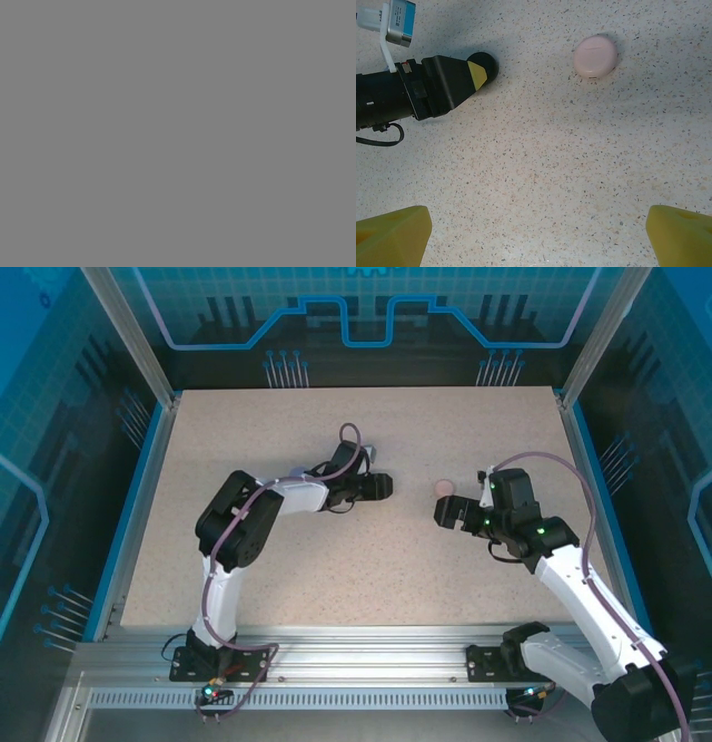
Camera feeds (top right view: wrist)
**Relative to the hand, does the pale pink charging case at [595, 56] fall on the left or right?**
right

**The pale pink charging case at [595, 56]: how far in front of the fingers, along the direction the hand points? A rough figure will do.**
about 7 inches

